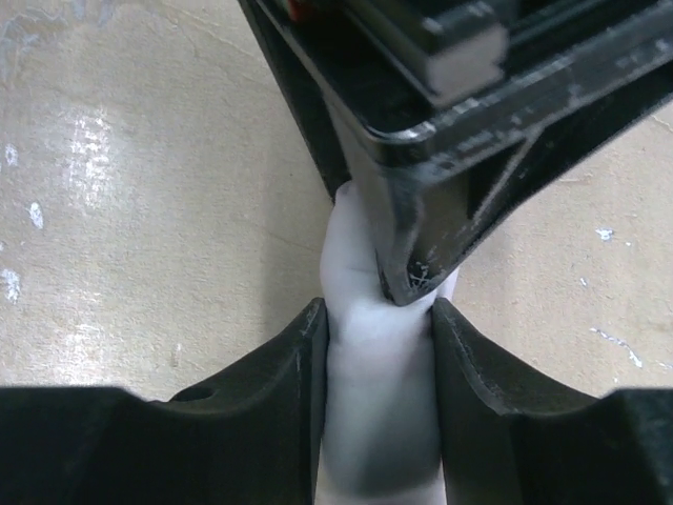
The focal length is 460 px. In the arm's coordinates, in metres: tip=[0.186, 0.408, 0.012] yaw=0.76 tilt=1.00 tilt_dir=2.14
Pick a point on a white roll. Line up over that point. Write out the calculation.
White roll: at (381, 368)
Spot straight below the gripper: (380, 306)
Gap right in the image ≈ -0.006 m
Gap up in the image ≈ -0.016 m
Image right, in the arm's axes = (cos(yaw), sin(yaw)) = (cos(0.76), sin(0.76)) = (0.725, 0.689)
Image up, in the arm's axes = (-sin(yaw), cos(yaw)) = (-0.689, 0.725)
Move = gap right × image right + gap up × image up = -0.006 × (0.725, 0.689) + (-0.016) × (-0.689, 0.725) = (0.007, -0.016) m
Goal = tip + move = (0.186, 0.408) + (0.007, -0.016) = (0.193, 0.392) m
Distance to move = √(0.007² + (-0.016)²) = 0.017 m
Lined up before the move (within 0.02 m)? 0.017 < 0.02, so yes
